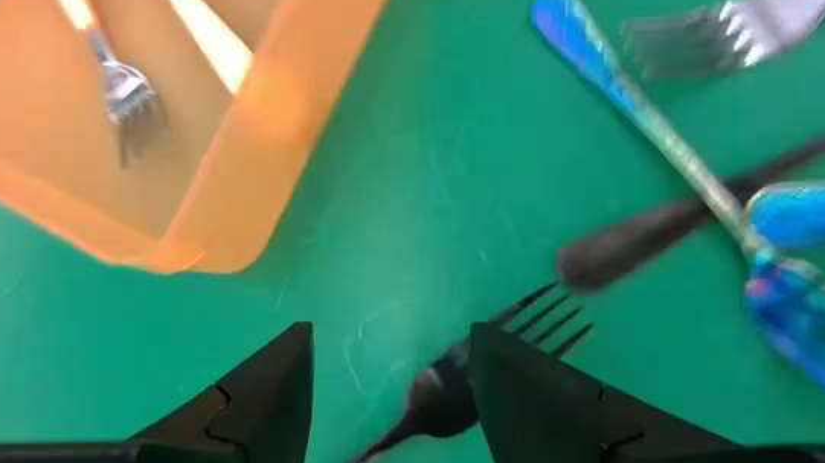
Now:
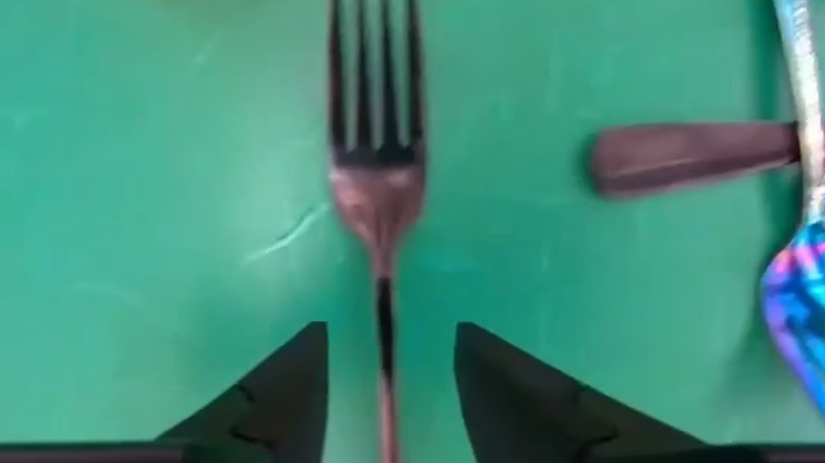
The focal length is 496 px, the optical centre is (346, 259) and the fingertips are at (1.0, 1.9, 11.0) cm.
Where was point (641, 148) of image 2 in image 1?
[593, 248]
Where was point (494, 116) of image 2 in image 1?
[478, 265]
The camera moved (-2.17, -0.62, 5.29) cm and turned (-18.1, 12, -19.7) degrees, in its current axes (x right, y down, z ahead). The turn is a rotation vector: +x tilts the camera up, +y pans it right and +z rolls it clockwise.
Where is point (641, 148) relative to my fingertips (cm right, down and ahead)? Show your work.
In image 1: (593, 248)
Lens distortion: small
With the camera's turn undone = (593, 248) rotated by (18.1, -12, 19.7) degrees = (497, 160)
Disparity in x = 497 - 641 = -144 px
Pixels from centre = 497 - 346 = 151 px
Depth = (focal length * move right - pixels from centre * move ahead) / disparity = (496 * (-2.17) - 151 * 5.29) / (-144) = (-1076.32 - 798.79) / (-144) = -1875.11 / (-144) = 13.0 cm
Right of the camera = (x - centre x) * depth / focal length = (641 - 346) * 13.0 / 496 = 7.7 cm
Down from the camera = (y - centre y) * depth / focal length = (148 - 259) * 13.0 / 496 = -2.9 cm
From the fingertips = (right, down, depth) - fingertips = (7.7, -2.9, 13.0) - (1.0, 1.9, 11.0) = (6.7, -4.8, 2.0) cm
Between the fingers? no
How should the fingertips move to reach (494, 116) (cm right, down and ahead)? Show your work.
In image 1: (478, 265)
Lens distortion: small
With the camera's turn undone = (478, 265) rotated by (18.1, -12, 19.7) degrees = (392, 136)
Disparity in x = 392 - 494 = -102 px
Pixels from centre = 392 - 346 = 46 px
Depth = (focal length * move right - pixels from centre * move ahead) / disparity = (496 * (-2.17) - 46 * 5.29) / (-102) = (-1076.32 - 243.34) / (-102) = -1319.66 / (-102) = 12.9 cm
Right of the camera = (x - centre x) * depth / focal length = (494 - 346) * 12.9 / 496 = 3.8 cm
Down from the camera = (y - centre y) * depth / focal length = (116 - 259) * 12.9 / 496 = -3.7 cm
From the fingertips = (right, down, depth) - fingertips = (3.8, -3.7, 12.9) - (1.0, 1.9, 11.0) = (2.8, -5.6, 1.9) cm
Between the fingers? no
